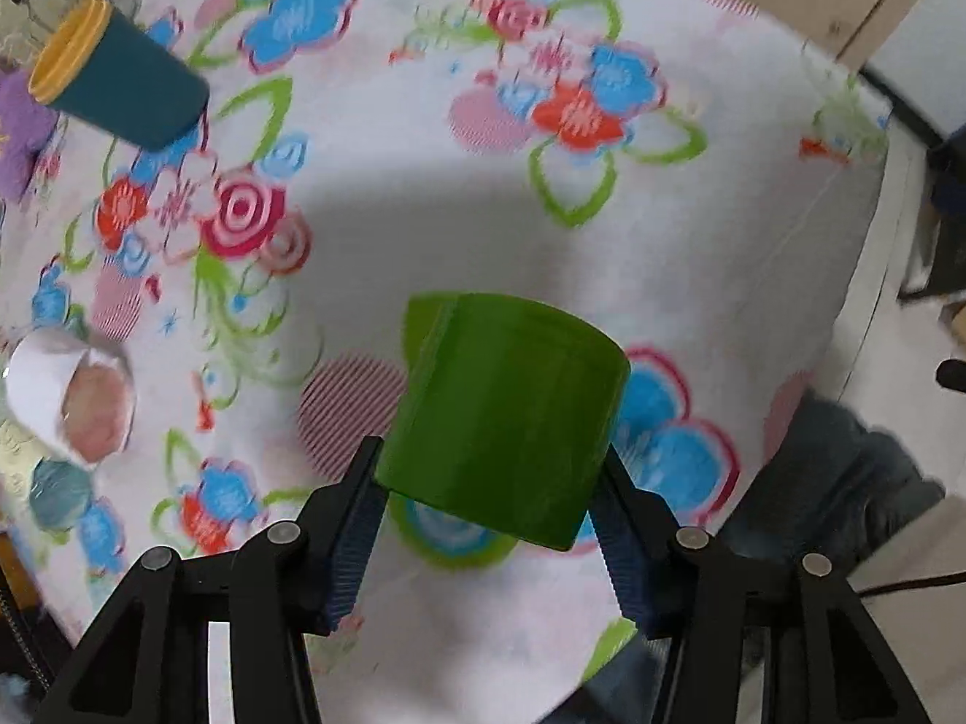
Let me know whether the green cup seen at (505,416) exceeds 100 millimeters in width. No
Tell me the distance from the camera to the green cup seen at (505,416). About 85 millimeters
